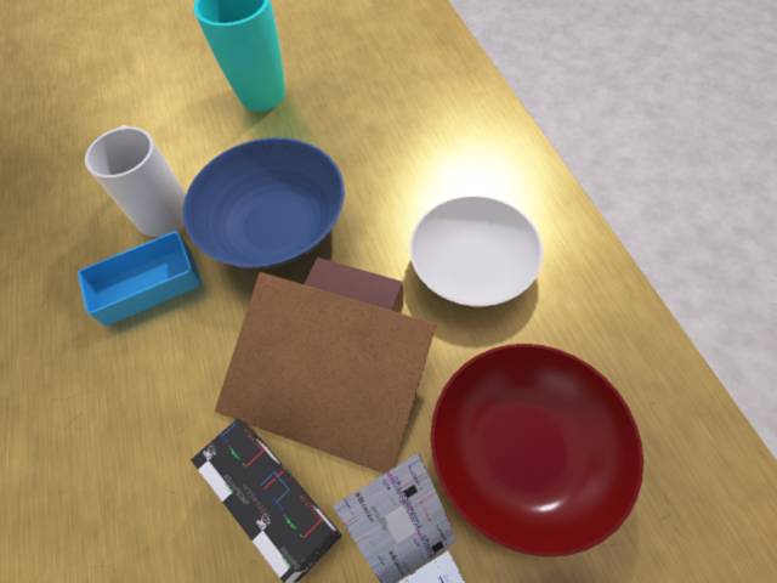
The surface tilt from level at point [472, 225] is 30 degrees.
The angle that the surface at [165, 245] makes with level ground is 89 degrees.
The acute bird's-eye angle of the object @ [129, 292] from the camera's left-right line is 26 degrees.
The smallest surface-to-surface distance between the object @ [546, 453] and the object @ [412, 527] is 0.7 centimeters.
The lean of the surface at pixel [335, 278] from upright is 90 degrees.
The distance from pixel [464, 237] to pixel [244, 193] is 25.7 centimeters.
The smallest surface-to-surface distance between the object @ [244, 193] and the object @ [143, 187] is 1.8 centimeters.
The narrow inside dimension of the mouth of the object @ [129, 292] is 5.3 centimeters.
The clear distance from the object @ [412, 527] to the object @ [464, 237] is 15.5 centimeters.
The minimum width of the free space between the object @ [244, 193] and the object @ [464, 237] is 7.6 centimeters.
